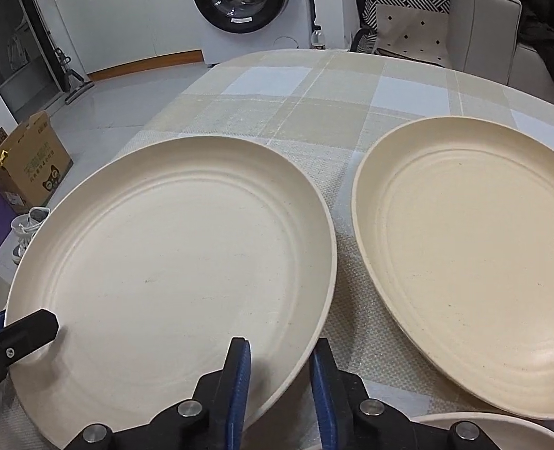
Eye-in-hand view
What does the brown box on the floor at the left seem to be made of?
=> It seems to be made of cardboard.
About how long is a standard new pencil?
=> A standard new pencil is about 19 centimetres long.
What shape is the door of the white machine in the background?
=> The door is round.
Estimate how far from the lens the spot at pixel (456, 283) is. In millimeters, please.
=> The distance from the camera to the spot at pixel (456, 283) is 138mm.
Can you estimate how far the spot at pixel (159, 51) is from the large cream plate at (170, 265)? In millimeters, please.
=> Measured point to point, the large cream plate at (170, 265) and the spot at pixel (159, 51) are 2153mm apart.
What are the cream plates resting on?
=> They are on a table covered with a checked cloth.
